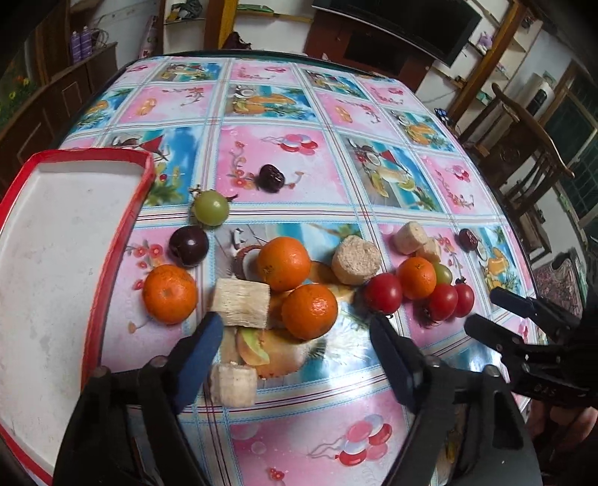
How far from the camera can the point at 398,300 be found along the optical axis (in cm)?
15.0

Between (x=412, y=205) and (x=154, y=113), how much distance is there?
0.347 meters

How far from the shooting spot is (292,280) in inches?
5.43

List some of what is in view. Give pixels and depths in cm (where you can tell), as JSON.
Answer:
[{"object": "dark date", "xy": [272, 178], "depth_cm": 18.8}, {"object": "orange", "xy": [169, 294], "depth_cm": 11.2}, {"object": "dark plum", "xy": [189, 246], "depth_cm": 13.6}, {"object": "low cabinet", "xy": [56, 97]}, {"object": "green grape", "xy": [211, 207], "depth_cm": 15.3}, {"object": "red-rimmed white tray", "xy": [124, 239], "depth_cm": 13.2}]

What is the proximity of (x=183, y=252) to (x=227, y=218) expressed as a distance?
0.043 meters

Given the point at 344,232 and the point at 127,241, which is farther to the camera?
the point at 344,232

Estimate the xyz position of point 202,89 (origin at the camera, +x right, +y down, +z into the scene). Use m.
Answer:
(-0.148, -0.255, 0.269)

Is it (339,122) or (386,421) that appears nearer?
(386,421)

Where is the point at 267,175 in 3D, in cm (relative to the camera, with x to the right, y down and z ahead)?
(-2.6, -6.6, 18.9)

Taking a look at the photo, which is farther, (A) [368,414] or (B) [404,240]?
(B) [404,240]

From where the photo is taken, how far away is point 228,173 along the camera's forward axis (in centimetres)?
19.7

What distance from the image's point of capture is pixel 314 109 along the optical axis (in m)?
0.293

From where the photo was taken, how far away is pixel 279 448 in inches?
4.20

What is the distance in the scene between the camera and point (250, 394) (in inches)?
4.17

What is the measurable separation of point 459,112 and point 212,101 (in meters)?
2.411

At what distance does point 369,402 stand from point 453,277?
16.1cm

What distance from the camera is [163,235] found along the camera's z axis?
0.512 feet

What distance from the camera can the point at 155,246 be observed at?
150 mm
